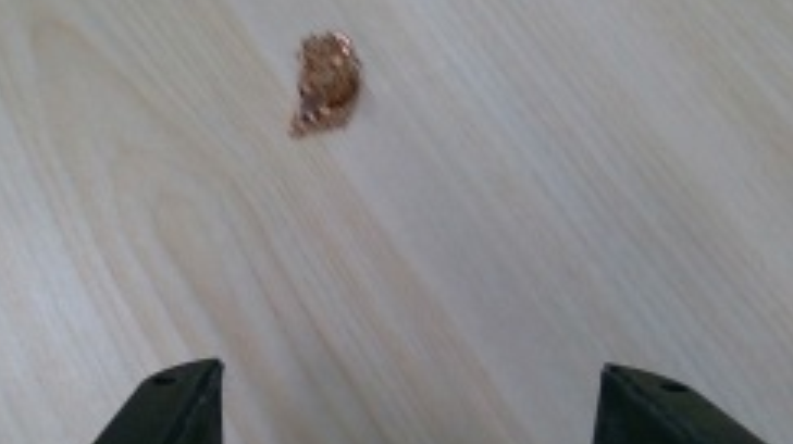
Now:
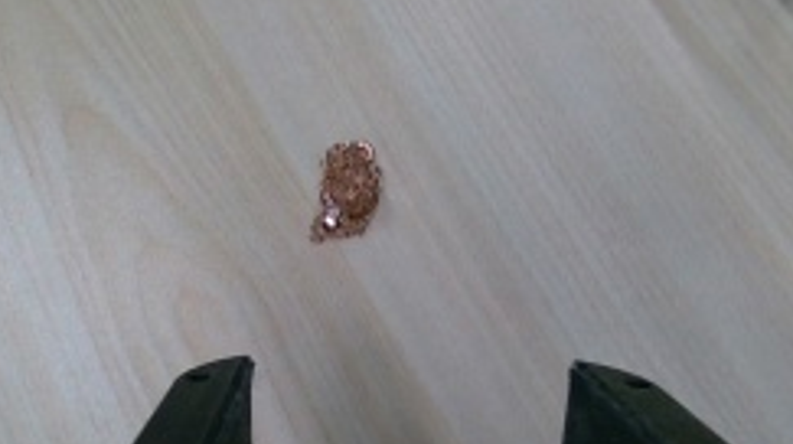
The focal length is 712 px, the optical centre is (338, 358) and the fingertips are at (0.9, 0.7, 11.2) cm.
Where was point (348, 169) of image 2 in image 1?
[325, 60]
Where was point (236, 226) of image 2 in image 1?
[213, 127]
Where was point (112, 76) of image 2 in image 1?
out of view
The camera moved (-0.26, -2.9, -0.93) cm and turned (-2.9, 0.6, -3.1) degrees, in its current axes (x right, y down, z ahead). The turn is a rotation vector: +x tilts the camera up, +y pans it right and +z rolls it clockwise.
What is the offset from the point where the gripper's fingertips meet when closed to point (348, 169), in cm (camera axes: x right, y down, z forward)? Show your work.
Match in image 1: (325, 60)
Lens distortion: small
Without the rotation = (325, 60) rotated by (2.9, -0.6, 3.1) degrees = (335, 16)
Shift in y = 16 - 169 = -153 px
Pixels from centre = 16 - 358 = -342 px
Depth = (focal length * move down - pixels from centre * move ahead) / shift = (712 * (-2.9) - (-342) * (-0.93)) / (-153) = (-2064.8 - 318.06) / (-153) = -2382.86 / (-153) = 15.6 cm
Right of the camera = (x - centre x) * depth / focal length = (348 - 338) * 15.6 / 712 = 0.2 cm
Down from the camera = (y - centre y) * depth / focal length = (169 - 358) * 15.6 / 712 = -4.1 cm
From the fingertips = (right, down, depth) - fingertips = (0.2, -4.1, 15.6) - (0.9, 0.7, 11.2) = (-0.7, -4.8, 4.4) cm
Between the fingers? no
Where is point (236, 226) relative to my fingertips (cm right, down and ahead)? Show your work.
Match in image 1: (213, 127)
Lens distortion: small
Without the rotation = (213, 127) rotated by (2.9, -0.6, 3.1) degrees = (217, 79)
Shift in y = 79 - 226 = -147 px
Pixels from centre = 79 - 358 = -279 px
Depth = (focal length * move down - pixels from centre * move ahead) / shift = (712 * (-2.9) - (-279) * (-0.93)) / (-147) = (-2064.8 - 259.47) / (-147) = -2324.27 / (-147) = 15.8 cm
Right of the camera = (x - centre x) * depth / focal length = (236 - 338) * 15.8 / 712 = -2.3 cm
Down from the camera = (y - centre y) * depth / focal length = (226 - 358) * 15.8 / 712 = -2.9 cm
From the fingertips = (right, down, depth) - fingertips = (-2.3, -2.9, 15.8) - (0.9, 0.7, 11.2) = (-3.2, -3.6, 4.6) cm
Between the fingers? no
